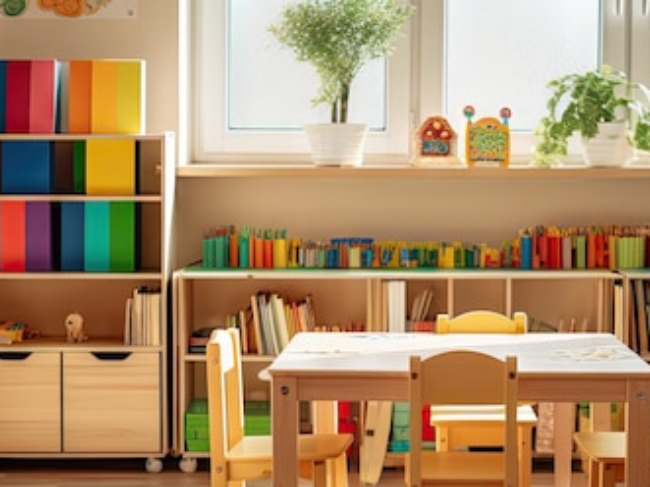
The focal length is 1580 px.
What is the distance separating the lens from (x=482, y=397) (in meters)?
4.31

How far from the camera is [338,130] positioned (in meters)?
6.57

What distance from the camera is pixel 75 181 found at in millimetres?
6573

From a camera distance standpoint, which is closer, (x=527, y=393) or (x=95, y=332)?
(x=527, y=393)

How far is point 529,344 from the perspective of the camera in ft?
16.6

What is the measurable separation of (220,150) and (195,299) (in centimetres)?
67

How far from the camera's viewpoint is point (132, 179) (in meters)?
6.45

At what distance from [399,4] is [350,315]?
1.34 meters

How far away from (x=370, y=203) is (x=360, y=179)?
11 centimetres

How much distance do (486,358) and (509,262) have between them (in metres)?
2.38

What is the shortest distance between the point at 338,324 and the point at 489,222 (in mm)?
788

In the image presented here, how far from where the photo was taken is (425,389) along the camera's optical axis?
4330 mm

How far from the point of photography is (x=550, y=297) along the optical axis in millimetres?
6711

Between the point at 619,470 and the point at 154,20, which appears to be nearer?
the point at 619,470

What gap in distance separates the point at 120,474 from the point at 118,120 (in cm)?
143

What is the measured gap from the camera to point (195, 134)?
6.93m

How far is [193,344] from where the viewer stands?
21.4 ft

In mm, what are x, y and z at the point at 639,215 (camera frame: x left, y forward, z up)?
(-1353, 6740, 124)

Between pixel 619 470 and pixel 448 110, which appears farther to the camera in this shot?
pixel 448 110

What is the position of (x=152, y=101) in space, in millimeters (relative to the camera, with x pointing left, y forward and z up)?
(722, 6706, 596)

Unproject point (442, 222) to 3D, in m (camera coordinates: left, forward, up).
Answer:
(-0.51, 6.78, 0.09)
